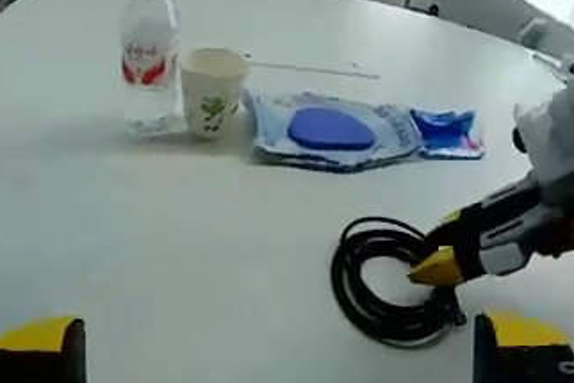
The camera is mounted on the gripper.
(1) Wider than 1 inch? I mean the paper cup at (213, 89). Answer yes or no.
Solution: yes
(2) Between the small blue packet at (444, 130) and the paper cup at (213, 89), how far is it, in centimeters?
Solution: 33.3 centimeters
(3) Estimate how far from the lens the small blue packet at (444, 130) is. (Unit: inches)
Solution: 19.6 inches
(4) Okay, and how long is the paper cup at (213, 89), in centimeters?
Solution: 9.9 centimeters
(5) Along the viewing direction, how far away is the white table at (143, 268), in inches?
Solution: 10.3 inches
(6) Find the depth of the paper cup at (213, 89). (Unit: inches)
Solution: 13.9 inches
